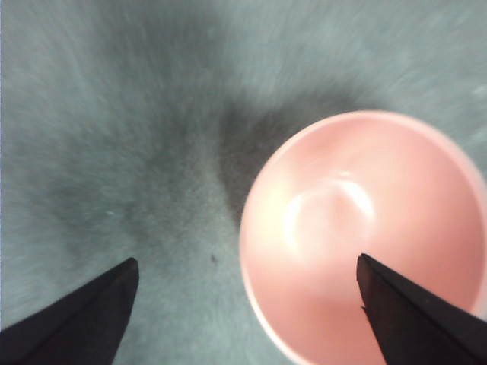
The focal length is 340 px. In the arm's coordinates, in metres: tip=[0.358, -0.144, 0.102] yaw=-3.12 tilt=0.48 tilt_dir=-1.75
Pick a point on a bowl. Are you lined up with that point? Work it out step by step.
Bowl: at (373, 182)
Spot straight below the gripper: (245, 258)
Gap right in the picture ≈ 0.076 m
Gap up in the picture ≈ 0.037 m
Picture right, in the arm's axes = (cos(yaw), sin(yaw)) = (cos(-3.12), sin(-3.12)) = (-1.000, -0.022)
Picture up, in the arm's axes = (-sin(yaw), cos(yaw)) = (0.022, -1.000)
Move = gap right · picture right + gap up · picture up = 0.076 · (-1.000, -0.022) + 0.037 · (0.022, -1.000) = (-0.075, -0.039) m
New position = tip + move = (0.358, -0.144) + (-0.075, -0.039) = (0.283, -0.183) m
Distance to move = √((-0.075)² + (-0.039)²) = 0.085 m
Lined up (within 0.02 m)? 0.085 ≥ 0.02, so no
